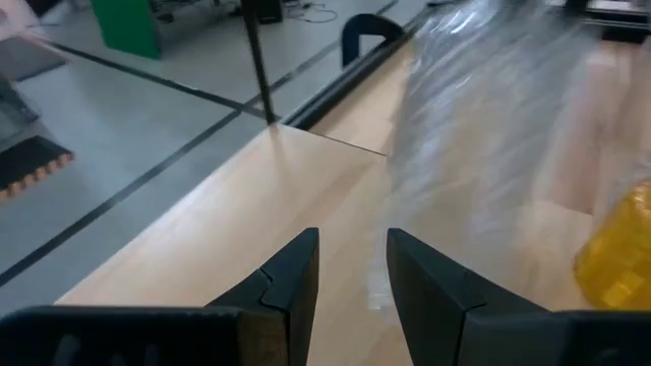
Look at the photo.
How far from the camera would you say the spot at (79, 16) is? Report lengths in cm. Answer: 386.3cm.
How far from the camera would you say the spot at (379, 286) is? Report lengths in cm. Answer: 18.6cm.
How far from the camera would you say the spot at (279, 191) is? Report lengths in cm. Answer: 24.6cm.
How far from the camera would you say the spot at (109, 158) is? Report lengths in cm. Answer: 183.1cm.
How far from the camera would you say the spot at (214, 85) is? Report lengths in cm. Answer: 233.9cm.
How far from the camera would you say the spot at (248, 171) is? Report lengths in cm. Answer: 26.5cm.
